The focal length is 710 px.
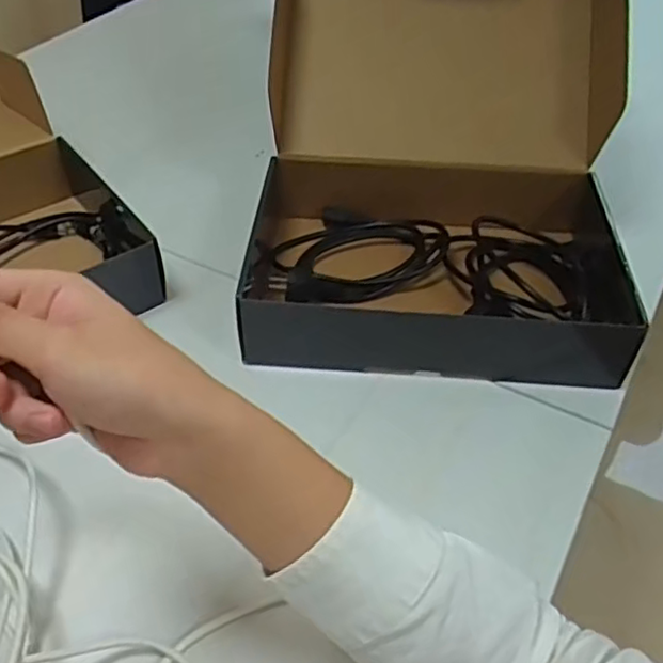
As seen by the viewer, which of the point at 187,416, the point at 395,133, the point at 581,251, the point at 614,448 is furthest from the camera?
the point at 614,448

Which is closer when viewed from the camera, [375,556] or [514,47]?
[375,556]

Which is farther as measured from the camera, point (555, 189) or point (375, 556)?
point (555, 189)

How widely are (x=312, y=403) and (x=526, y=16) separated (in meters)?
0.461

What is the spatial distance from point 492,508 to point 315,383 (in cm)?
18.1

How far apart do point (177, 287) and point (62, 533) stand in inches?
10.99

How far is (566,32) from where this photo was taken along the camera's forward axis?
0.721 m

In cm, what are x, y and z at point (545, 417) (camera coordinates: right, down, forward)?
(17.7, 7.2, 59.6)

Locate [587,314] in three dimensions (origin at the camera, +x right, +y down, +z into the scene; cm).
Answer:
(22.9, -1.5, 64.2)

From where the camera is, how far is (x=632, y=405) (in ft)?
8.098

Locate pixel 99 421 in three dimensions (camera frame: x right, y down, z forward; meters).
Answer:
(-0.097, 0.038, 0.295)

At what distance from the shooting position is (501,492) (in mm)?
560

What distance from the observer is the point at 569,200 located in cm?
73.9

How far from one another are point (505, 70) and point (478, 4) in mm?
76

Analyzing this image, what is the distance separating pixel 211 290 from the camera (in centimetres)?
70.7

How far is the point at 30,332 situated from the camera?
289 millimetres

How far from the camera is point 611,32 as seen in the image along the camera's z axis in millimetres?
687

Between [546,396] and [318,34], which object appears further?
[318,34]

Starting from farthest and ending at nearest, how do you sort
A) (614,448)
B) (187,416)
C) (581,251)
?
(614,448) → (581,251) → (187,416)

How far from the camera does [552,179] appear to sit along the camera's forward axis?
2.493 feet

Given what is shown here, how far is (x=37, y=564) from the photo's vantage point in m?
0.506

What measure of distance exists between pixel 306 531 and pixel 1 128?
2.581 feet

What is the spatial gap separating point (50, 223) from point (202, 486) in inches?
20.48
